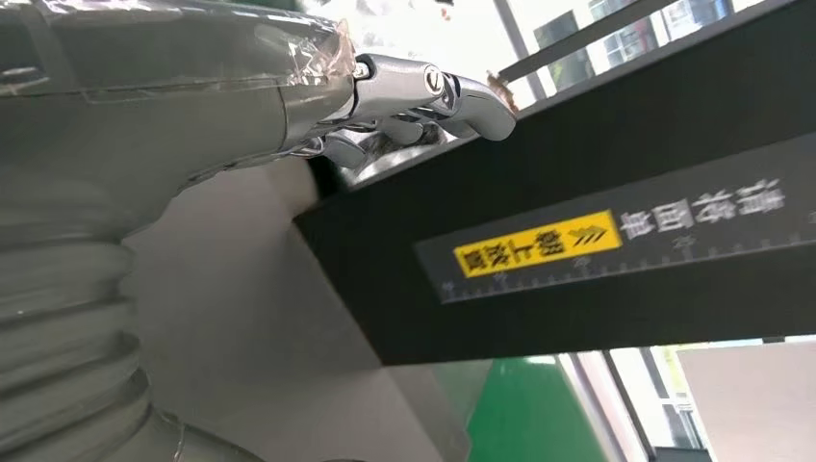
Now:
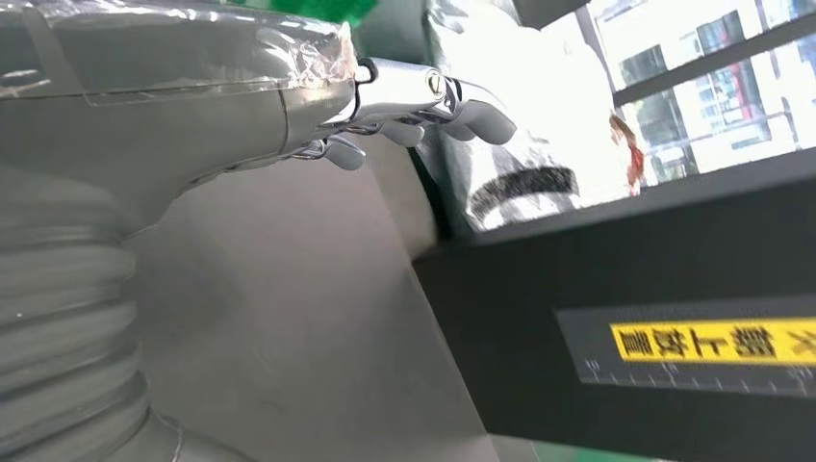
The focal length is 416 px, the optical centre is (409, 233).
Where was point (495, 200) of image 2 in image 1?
[371, 157]
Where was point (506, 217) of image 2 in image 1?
[378, 168]
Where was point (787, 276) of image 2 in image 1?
[560, 185]
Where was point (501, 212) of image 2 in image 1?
[375, 165]
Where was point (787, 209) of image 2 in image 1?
[550, 129]
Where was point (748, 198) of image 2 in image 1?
[524, 123]
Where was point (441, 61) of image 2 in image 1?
hidden
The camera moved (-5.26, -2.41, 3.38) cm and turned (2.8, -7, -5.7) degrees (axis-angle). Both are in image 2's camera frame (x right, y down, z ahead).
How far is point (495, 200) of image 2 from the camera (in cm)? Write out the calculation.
In image 1: (371, 157)
Lens distortion: small
Without the rotation = (371, 157) rotated by (-2.8, 7, 5.7) degrees = (429, 177)
Parallax in x = 429 - 495 = -66 px
Pixels from centre = 429 - 409 = 20 px
Depth = (focal length × move right - pixels from centre × move ahead) / parallax = (416 × (-5.26) - 20 × 3.38) / (-66) = (-2188.16 - 67.6) / (-66) = -2255.76 / (-66) = 34.2 cm
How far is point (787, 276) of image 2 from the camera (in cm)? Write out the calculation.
In image 1: (560, 185)
Lens distortion: small
Without the rotation = (560, 185) rotated by (-2.8, 7, 5.7) degrees = (623, 222)
Parallax in x = 623 - 787 = -164 px
Pixels from centre = 623 - 409 = 214 px
Depth = (focal length × move right - pixels from centre × move ahead) / parallax = (416 × (-5.26) - 214 × 3.38) / (-164) = (-2188.16 - 723.32) / (-164) = -2911.48 / (-164) = 17.8 cm
